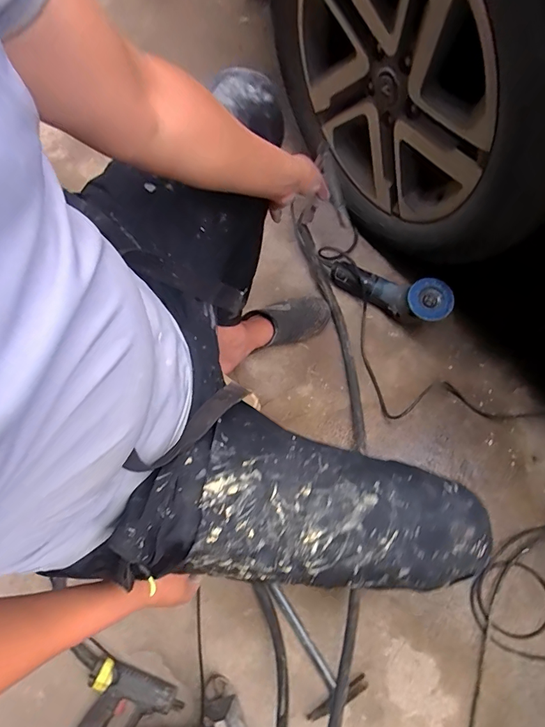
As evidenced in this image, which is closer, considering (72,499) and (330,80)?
(72,499)

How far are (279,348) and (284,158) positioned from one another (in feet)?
1.452

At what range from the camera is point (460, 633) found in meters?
0.744

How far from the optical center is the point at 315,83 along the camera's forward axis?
0.823 m

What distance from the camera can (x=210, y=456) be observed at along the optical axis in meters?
0.421

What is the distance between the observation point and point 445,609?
0.759 meters

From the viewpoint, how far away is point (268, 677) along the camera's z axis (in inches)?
29.88

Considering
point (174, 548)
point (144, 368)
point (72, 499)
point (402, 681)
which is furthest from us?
point (402, 681)

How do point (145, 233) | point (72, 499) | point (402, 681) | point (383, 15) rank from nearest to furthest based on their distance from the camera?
point (72, 499) < point (145, 233) < point (383, 15) < point (402, 681)

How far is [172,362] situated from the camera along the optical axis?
0.435 m

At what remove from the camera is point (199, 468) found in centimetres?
41.2

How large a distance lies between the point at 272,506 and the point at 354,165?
2.401 feet

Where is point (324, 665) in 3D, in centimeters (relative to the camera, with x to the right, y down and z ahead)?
(10.2, 59.6, 74.8)

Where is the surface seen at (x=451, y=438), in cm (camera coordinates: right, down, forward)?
(39.3, 16.8, 86.2)

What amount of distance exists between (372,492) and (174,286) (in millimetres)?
334

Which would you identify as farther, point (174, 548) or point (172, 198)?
point (172, 198)

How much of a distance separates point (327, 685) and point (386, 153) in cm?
100.6

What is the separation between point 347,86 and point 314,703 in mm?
1144

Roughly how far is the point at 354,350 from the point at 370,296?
0.123 meters

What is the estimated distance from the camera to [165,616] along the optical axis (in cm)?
82.4

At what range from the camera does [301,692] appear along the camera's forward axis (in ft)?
2.465

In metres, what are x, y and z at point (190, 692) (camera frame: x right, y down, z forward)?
(-0.163, 0.655, 0.768)

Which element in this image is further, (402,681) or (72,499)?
(402,681)
